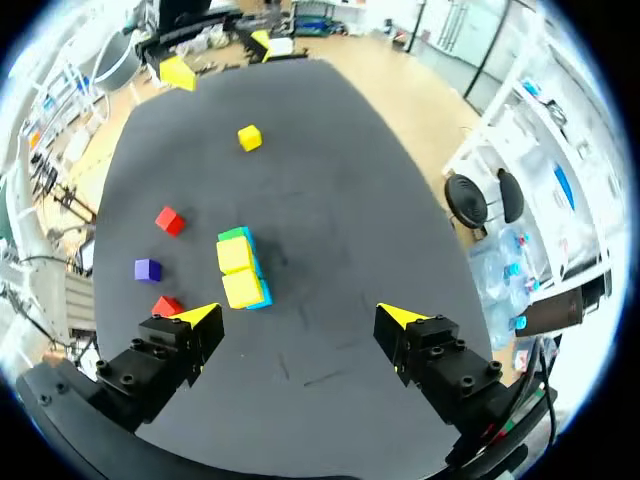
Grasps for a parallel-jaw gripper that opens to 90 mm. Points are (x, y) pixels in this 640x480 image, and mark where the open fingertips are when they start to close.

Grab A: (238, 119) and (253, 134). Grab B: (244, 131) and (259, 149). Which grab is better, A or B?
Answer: B

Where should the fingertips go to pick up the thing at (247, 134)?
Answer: [[236, 147], [262, 135]]

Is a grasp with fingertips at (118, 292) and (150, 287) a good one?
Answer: No

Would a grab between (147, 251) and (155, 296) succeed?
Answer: Yes

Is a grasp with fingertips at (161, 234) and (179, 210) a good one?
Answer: Yes

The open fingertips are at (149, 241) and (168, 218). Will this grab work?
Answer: No

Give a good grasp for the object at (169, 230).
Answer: [[164, 237], [181, 212]]

